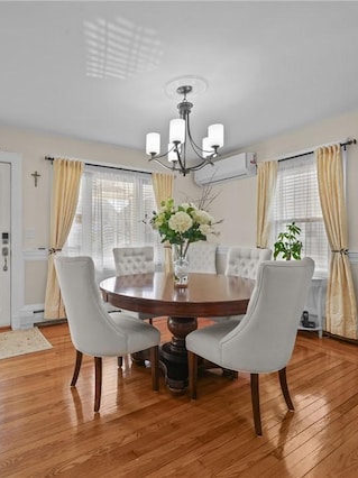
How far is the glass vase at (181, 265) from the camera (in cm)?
244.7
